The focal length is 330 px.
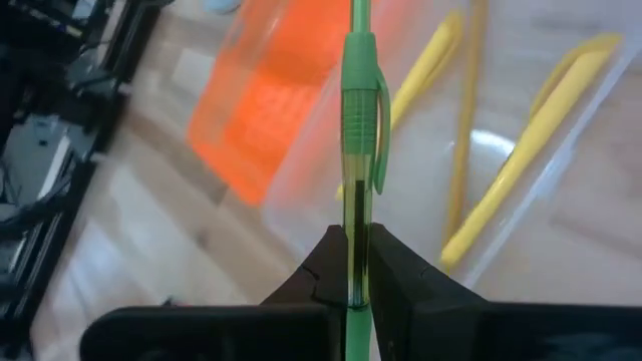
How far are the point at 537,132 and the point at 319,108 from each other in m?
0.125

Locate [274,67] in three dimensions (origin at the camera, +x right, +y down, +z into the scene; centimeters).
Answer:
(-4.4, -10.5, 29.6)

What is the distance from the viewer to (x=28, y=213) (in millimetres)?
450

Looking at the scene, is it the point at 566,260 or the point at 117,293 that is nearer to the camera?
the point at 566,260

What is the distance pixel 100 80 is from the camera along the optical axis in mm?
455

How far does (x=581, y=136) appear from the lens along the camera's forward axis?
164 millimetres

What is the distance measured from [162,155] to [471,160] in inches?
13.32

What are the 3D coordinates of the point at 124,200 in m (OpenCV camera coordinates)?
(-0.253, 0.022, 0.415)

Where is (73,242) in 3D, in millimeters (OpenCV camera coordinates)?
(-368, 87, 478)

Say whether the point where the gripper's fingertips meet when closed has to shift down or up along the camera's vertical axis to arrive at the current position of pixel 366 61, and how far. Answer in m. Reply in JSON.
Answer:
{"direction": "up", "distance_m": 0.054}

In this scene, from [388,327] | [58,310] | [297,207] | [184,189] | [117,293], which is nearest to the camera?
[388,327]

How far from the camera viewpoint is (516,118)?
17.9 centimetres

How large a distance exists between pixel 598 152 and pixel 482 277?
0.277ft

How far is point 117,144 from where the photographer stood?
45.5cm

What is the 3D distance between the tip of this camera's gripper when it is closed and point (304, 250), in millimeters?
141

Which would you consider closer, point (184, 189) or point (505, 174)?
point (505, 174)

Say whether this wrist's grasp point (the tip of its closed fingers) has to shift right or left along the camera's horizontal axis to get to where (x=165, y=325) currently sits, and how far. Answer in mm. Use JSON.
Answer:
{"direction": "left", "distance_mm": 28}

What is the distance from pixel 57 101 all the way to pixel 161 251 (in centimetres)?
26.2

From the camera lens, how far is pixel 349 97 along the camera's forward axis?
9.6 centimetres

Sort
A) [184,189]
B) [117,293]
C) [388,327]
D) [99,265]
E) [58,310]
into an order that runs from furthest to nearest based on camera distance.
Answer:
[58,310] → [99,265] → [117,293] → [184,189] → [388,327]

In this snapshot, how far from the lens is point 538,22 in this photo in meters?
0.181

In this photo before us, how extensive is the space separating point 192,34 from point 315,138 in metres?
0.278

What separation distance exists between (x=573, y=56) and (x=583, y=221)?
83 millimetres

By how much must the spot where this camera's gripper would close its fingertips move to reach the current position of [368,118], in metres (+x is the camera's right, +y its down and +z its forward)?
(0.003, -0.037, -0.013)

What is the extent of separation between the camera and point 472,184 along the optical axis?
0.185m

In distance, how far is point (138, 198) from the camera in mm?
396

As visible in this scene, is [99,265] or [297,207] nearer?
[297,207]
